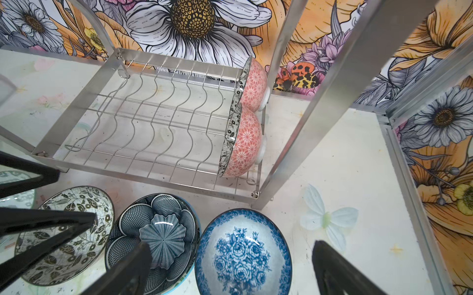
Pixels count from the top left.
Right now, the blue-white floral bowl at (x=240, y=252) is 18 cm from the gripper tips.
